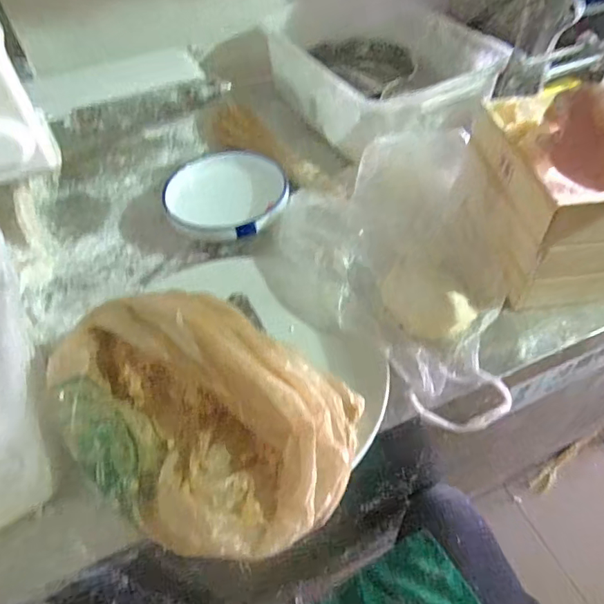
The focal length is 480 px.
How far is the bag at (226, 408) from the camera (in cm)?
40.0
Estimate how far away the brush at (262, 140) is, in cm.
70.6
